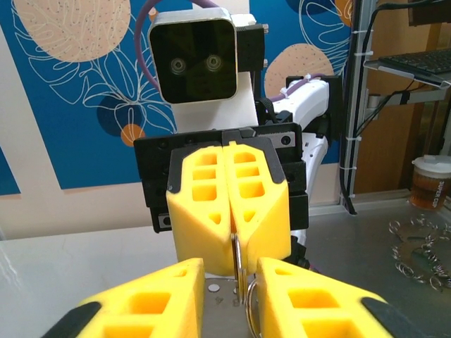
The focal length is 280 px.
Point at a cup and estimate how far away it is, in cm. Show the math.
Location: (431, 184)
Edges: (429, 209), (432, 155)
Apparent size = sqrt((432 - 429)**2 + (209 - 155)**2) = 54 px
Actual size ~ 14.5 cm
Depth = focal length * actual size / apparent size = 280 * 14.5 / 54 = 75.2 cm
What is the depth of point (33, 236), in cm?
81.2
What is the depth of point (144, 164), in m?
0.160
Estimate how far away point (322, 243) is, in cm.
65.9
